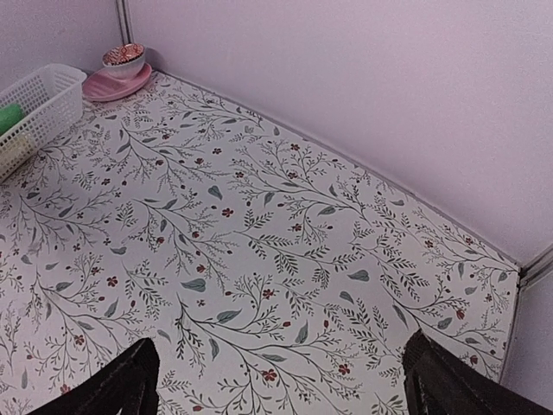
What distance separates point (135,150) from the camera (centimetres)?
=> roughly 51.8 centimetres
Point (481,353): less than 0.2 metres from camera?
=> no
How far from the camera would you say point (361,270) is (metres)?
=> roughly 0.402 metres
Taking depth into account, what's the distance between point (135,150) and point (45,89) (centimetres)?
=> roughly 42.0 centimetres
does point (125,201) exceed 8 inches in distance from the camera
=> yes
